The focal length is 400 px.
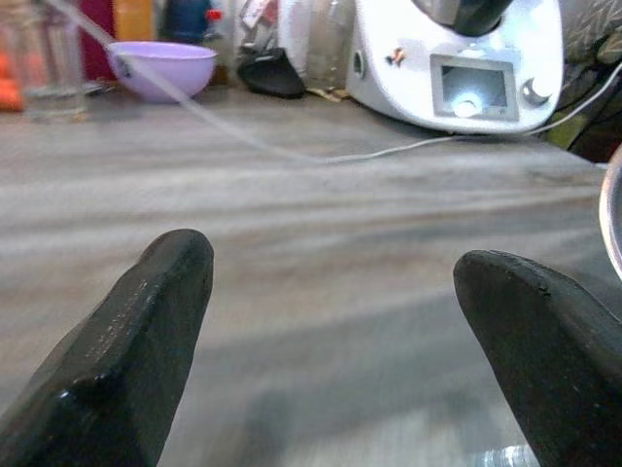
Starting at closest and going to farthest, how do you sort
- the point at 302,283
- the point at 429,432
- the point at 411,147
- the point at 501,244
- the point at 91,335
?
the point at 91,335 → the point at 429,432 → the point at 302,283 → the point at 501,244 → the point at 411,147

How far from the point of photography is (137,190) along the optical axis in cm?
29.9

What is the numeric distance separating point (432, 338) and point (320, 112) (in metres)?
0.437

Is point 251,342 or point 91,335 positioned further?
point 251,342

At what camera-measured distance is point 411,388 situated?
167 mm

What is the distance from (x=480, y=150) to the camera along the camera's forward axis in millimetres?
487

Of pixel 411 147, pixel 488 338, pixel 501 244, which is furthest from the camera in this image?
pixel 411 147

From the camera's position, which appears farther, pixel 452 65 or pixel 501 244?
pixel 452 65

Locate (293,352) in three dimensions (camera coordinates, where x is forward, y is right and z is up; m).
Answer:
(0.177, -0.010, -0.055)

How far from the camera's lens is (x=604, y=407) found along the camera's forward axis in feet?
0.190

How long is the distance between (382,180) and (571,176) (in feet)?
0.778

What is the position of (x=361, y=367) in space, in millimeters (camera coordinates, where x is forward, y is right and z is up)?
(174, 20, -60)

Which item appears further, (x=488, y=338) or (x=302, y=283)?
(x=302, y=283)

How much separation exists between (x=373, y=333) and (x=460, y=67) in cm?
44.5

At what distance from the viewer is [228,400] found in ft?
0.502

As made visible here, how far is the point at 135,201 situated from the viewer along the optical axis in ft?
0.927

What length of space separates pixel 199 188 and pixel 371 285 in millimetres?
165

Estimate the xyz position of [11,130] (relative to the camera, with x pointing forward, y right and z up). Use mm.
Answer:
(380, -295, 97)

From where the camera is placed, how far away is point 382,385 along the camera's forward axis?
167 millimetres

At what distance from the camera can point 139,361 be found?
0.201 feet

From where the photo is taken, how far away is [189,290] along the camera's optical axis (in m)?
0.084

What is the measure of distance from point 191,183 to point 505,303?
28.0cm

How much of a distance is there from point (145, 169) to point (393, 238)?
214mm
